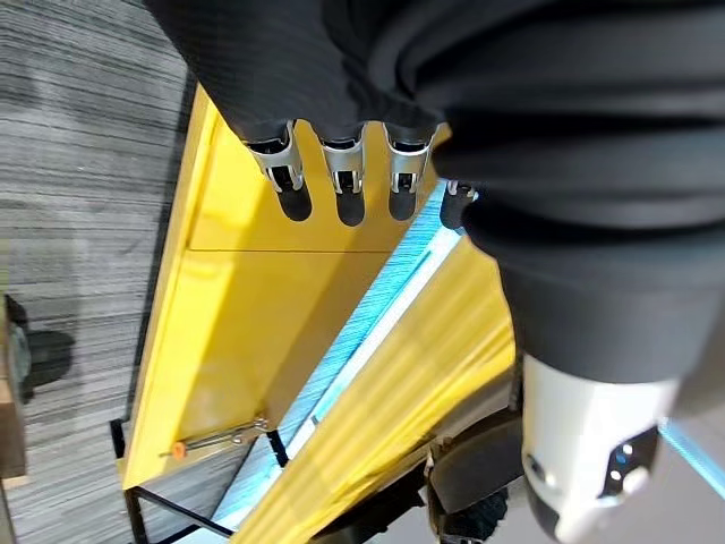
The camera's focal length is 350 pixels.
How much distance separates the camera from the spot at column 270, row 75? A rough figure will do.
71 millimeters
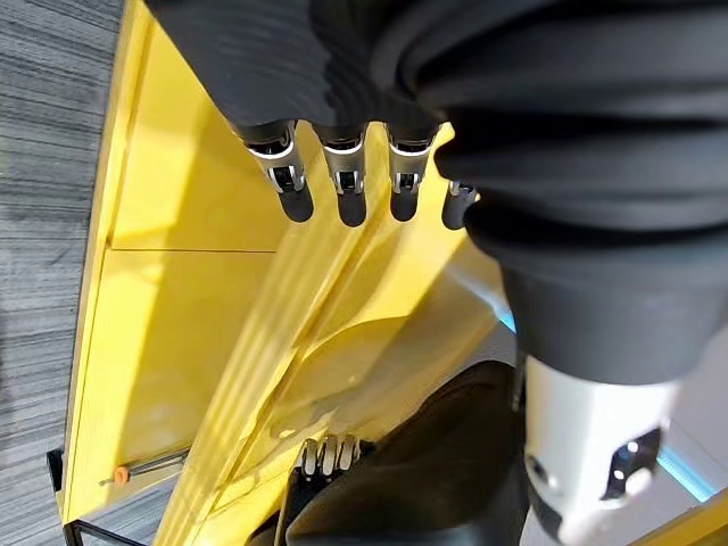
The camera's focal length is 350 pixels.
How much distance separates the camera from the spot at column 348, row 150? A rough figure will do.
116 millimeters
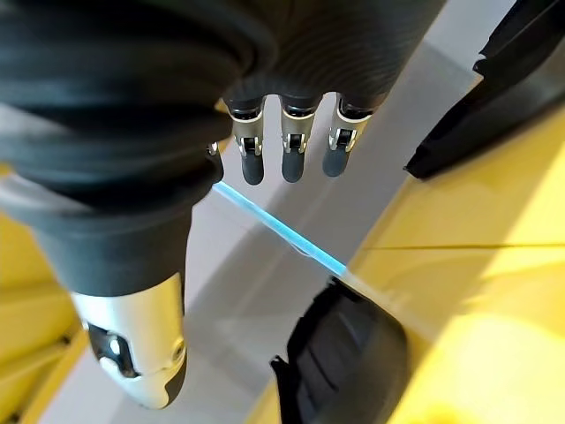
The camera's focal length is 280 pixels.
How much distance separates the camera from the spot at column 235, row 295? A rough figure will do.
851 millimeters
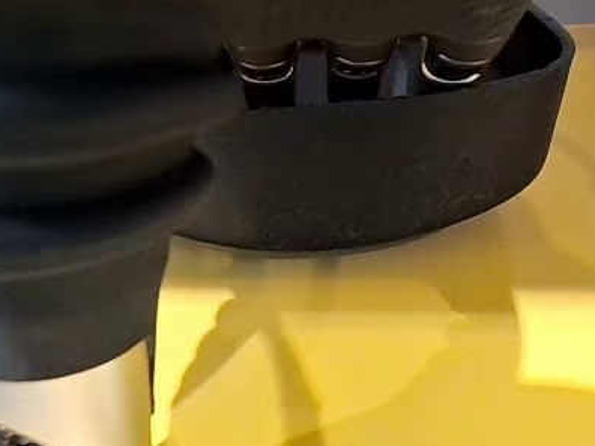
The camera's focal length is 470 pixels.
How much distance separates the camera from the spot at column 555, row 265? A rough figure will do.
140 millimeters
